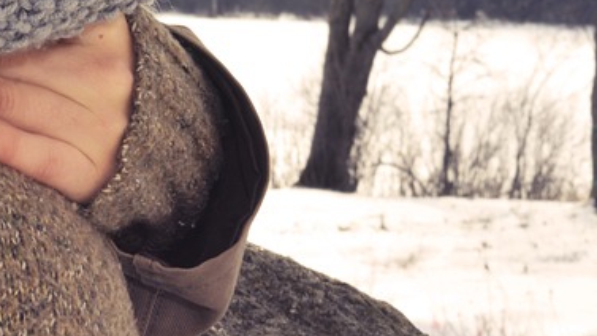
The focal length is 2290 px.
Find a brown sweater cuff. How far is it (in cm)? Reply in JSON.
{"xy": [160, 146], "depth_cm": 109.1}
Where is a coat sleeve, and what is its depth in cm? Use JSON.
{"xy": [182, 186], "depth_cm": 112.3}
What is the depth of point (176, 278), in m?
1.13
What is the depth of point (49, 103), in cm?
103.9
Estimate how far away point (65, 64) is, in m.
1.07
